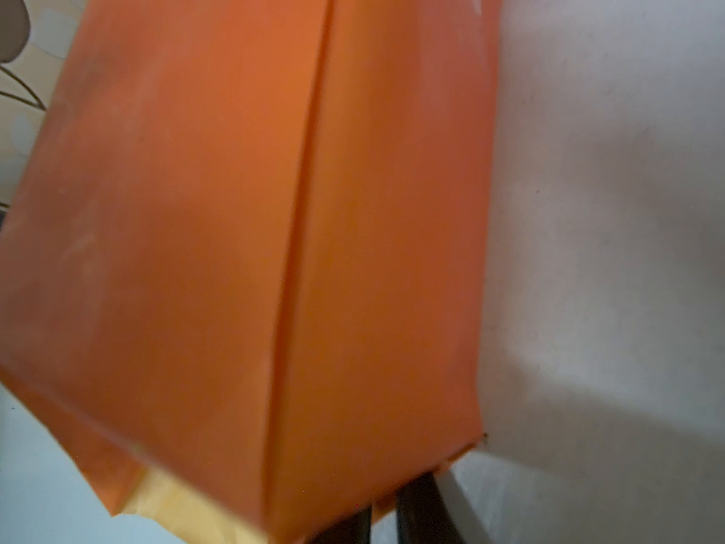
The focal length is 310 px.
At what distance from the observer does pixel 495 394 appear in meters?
0.088

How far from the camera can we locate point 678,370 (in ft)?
0.222

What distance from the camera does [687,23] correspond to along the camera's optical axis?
3.14 inches

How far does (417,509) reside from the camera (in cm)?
6.3

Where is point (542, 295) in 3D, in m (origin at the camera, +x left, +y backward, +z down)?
(-0.053, -0.086, 0.006)

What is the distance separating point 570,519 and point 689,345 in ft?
0.162

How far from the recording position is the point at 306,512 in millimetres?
43

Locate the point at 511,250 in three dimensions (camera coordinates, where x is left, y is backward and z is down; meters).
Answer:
(-0.047, -0.093, -0.007)

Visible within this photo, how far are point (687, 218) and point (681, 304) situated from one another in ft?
0.069

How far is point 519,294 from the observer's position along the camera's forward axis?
89mm

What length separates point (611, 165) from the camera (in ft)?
0.272

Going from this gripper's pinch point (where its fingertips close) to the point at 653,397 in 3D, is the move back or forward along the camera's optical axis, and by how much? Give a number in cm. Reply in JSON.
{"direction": "back", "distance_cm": 2.6}

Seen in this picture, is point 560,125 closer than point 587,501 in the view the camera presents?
No

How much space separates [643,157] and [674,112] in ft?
0.047

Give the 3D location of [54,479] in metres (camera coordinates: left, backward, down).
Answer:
(0.201, -0.218, 0.127)

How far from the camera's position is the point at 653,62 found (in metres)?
0.082

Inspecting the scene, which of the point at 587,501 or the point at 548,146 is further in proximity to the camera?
the point at 548,146

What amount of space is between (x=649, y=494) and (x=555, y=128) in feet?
0.315

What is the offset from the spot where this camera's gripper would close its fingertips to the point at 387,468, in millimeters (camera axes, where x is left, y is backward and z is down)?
(1, 39, -15)

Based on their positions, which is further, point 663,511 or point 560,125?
point 560,125

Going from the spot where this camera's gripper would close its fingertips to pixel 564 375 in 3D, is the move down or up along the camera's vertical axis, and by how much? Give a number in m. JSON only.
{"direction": "up", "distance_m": 0.022}

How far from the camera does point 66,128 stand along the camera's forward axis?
81 millimetres

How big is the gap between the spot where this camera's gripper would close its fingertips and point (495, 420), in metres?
0.035

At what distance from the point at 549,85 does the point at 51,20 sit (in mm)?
690
